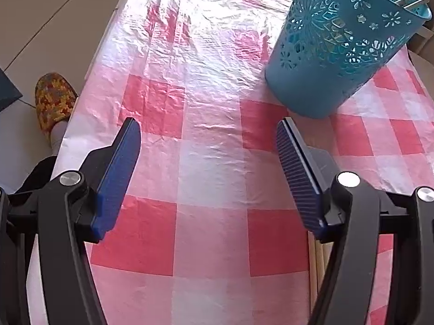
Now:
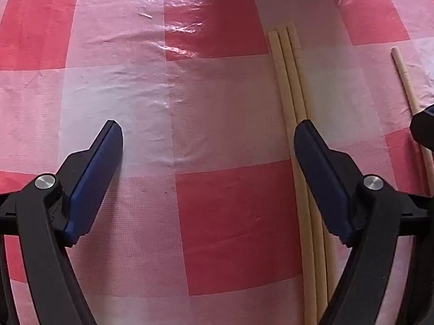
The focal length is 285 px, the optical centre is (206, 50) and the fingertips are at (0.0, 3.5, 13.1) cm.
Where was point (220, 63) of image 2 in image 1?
[271, 154]
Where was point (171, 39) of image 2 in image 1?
[245, 135]
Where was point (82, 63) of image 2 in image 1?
[192, 138]
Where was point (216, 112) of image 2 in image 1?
[268, 180]
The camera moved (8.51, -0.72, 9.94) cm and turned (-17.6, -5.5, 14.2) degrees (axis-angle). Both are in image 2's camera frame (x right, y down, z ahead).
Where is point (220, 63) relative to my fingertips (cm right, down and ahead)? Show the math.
Same point in image 1: (271, 154)
Lens distortion: too large to triangulate
Estimated depth ≈ 14.3 cm
Right of the camera = (x - centre x) * depth / focal length = (220 - 206) * 14.3 / 285 = 0.7 cm
Down from the camera = (y - centre y) * depth / focal length = (63 - 50) * 14.3 / 285 = 0.7 cm
Offset = (right, down, depth) - fingertips = (0.7, 0.7, 14.3) - (0.0, 3.5, 13.1) = (0.7, -2.8, 1.2) cm
Between the fingers? no
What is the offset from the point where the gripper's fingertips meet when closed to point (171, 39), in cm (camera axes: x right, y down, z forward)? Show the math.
Same point in image 1: (245, 135)
Lens distortion: small
Corrected for the turn = (245, 135) rotated by (17.6, 5.5, -14.2) degrees = (280, 31)
Disparity in x = 280 - 171 = 109 px
Pixels from centre = 280 - 206 = 74 px
Depth = (focal length * move right - pixels from centre * move ahead) / disparity = (285 * 8.51 - 74 * 9.94) / 109 = (2425.35 - 735.56) / 109 = 1689.79 / 109 = 15.5 cm
Right of the camera = (x - centre x) * depth / focal length = (171 - 206) * 15.5 / 285 = -1.9 cm
Down from the camera = (y - centre y) * depth / focal length = (39 - 50) * 15.5 / 285 = -0.6 cm
Offset = (right, down, depth) - fingertips = (-1.9, -0.6, 15.5) - (0.0, 3.5, 13.1) = (-1.9, -4.1, 2.4) cm
Between the fingers? no
